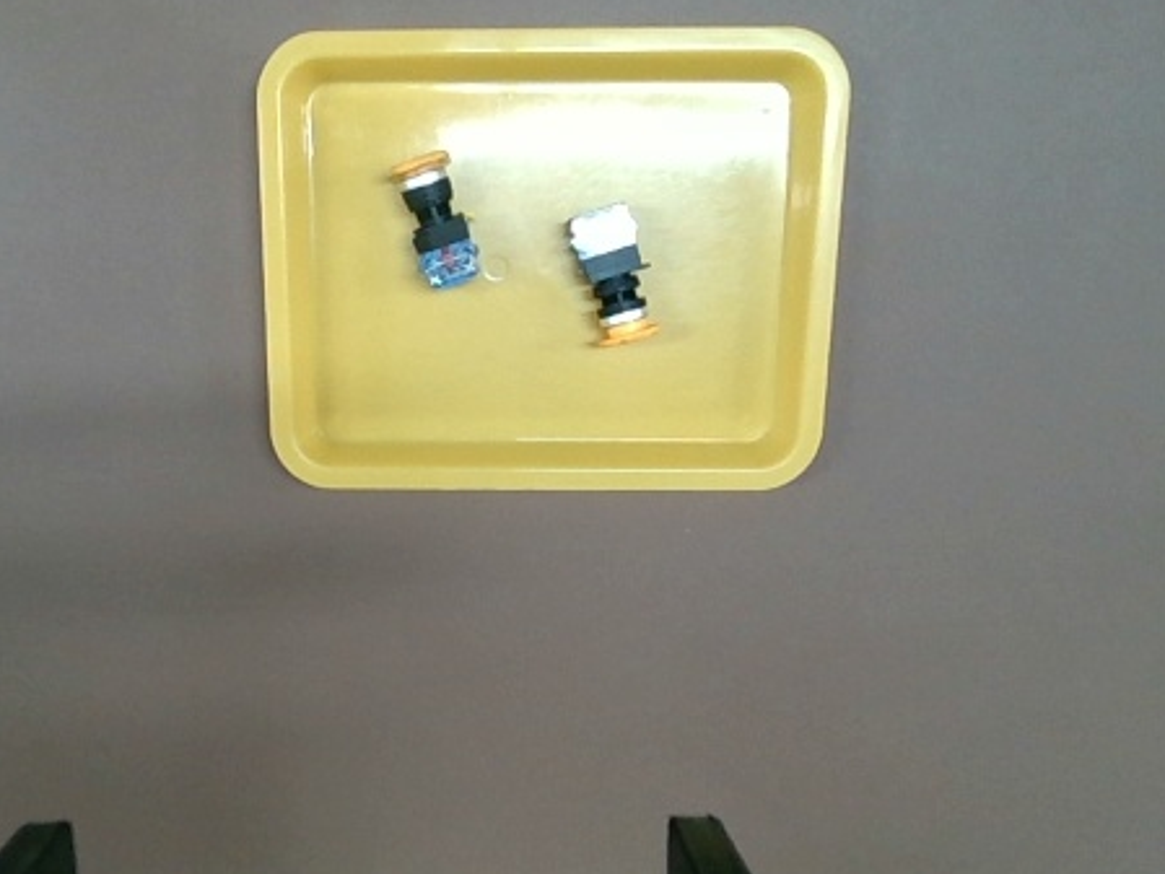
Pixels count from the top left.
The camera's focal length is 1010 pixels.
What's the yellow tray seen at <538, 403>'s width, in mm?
332 mm

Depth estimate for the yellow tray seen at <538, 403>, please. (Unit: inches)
24.8 in

